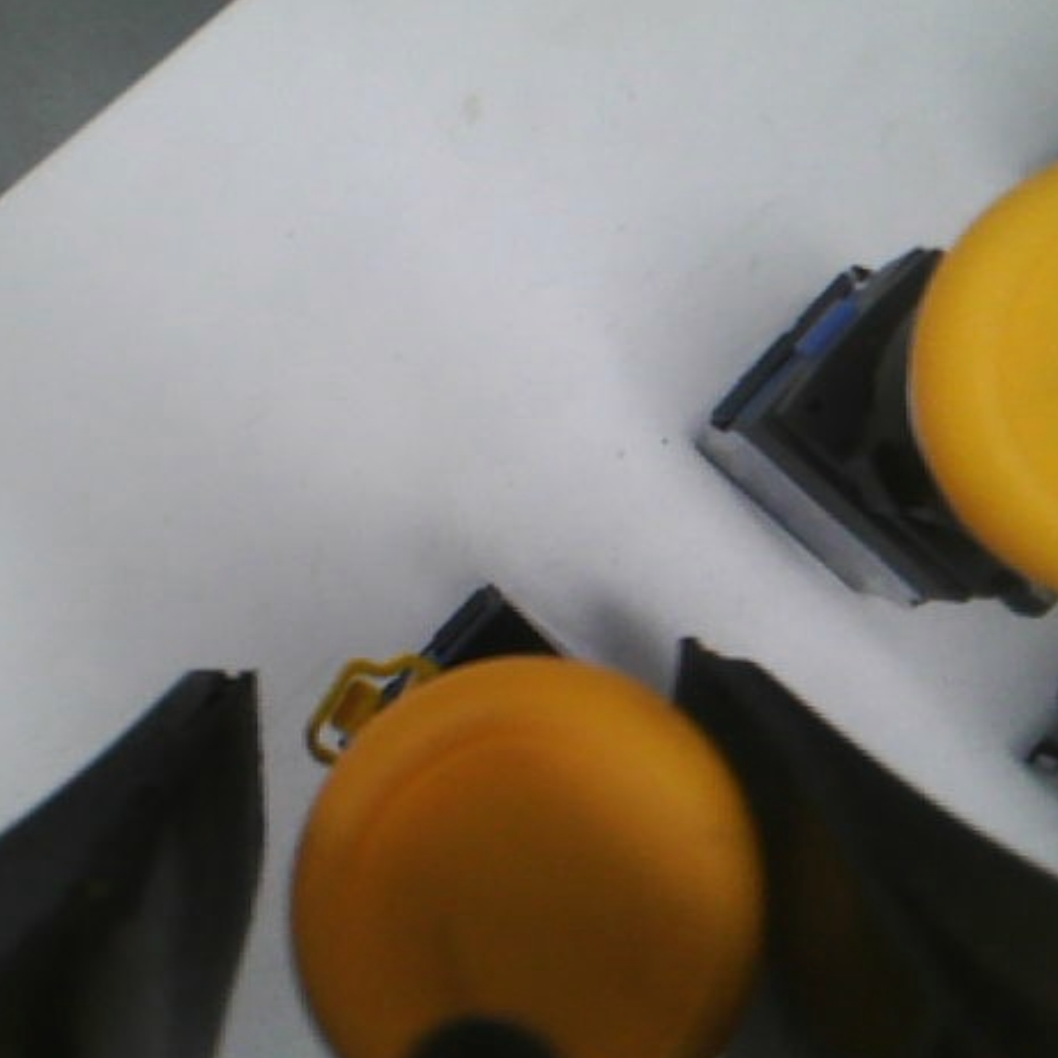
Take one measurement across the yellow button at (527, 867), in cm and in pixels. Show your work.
Actual span ~ 3.7 cm
Edge pixels: (295, 867), (760, 867)
Span in the image = 760 - 295 = 465 px
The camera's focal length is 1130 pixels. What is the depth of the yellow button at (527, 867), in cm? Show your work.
Distance from the camera = focal length * actual span / span in the image = 1130 * 3.7 / 465 = 9.0 cm
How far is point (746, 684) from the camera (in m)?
0.112
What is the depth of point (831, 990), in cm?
8.1
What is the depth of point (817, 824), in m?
0.086
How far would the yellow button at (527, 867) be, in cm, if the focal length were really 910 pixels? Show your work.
Distance from the camera = focal length * actual span / span in the image = 910 * 3.7 / 465 = 7.2 cm
